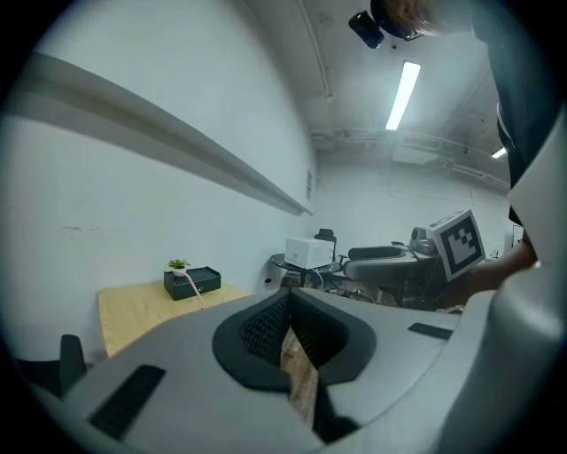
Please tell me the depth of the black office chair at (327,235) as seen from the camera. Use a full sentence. The range from the camera to the black office chair at (327,235) is 273.3cm.
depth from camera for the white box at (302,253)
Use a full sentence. Along the camera's viewing axis, the white box at (302,253) is 116.2cm out.
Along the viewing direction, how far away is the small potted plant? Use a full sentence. From the look of it, the small potted plant is 48.8cm from the camera.
